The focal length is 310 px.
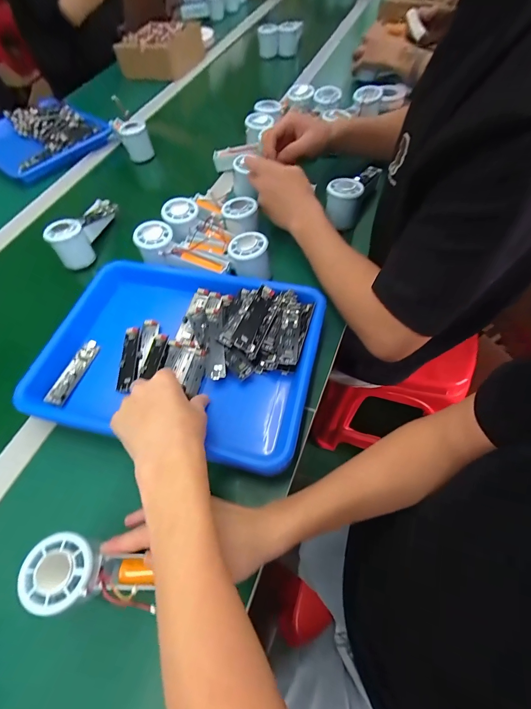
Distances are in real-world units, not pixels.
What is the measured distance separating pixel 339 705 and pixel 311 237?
1.975 ft

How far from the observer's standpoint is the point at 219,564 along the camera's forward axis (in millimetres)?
194

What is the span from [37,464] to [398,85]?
3.540 ft

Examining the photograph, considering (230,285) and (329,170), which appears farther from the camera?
(329,170)

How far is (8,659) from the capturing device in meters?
0.290

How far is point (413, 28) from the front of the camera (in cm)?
88.1

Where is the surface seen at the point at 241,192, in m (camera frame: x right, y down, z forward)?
(-0.046, -0.295, 0.614)

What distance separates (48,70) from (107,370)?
143.6 cm

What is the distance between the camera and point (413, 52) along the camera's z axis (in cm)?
75.1

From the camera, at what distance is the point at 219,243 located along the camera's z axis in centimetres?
50.1

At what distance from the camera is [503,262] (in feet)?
0.979

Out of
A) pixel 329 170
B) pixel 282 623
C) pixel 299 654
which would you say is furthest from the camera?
pixel 329 170

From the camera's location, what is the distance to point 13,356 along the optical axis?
0.713m

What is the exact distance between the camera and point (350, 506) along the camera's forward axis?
0.284 m

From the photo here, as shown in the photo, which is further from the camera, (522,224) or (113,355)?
(113,355)

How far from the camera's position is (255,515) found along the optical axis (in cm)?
26.5

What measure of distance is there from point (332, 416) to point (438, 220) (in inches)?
31.56

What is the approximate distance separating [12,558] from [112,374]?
233 millimetres

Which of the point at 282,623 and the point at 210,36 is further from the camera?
the point at 210,36

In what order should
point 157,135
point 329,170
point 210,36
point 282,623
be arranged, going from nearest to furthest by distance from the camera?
1. point 282,623
2. point 329,170
3. point 210,36
4. point 157,135

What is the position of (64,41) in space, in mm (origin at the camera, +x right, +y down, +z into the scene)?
(-650, -994, 1093)

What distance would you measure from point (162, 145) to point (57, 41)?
1.494 feet

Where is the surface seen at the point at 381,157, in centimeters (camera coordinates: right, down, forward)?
(22.8, -37.9, 65.2)
